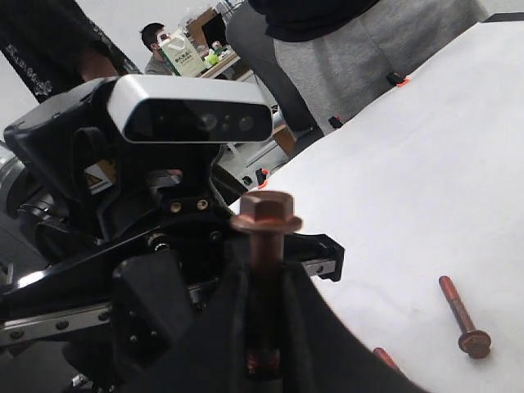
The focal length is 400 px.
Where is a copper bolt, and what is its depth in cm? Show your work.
Location: (266, 217)
Endpoints: (246, 327), (272, 191)
Size in pixels = √((272 − 246)² + (327 − 191)²) = 138 px
Actual size ≈ 3.2 cm
Depth = focal length × actual size ÷ size in pixels = 400 × 3.2 ÷ 138 = 9.3 cm
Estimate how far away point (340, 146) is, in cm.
62.8
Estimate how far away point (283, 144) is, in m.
2.29
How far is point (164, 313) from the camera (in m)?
0.13
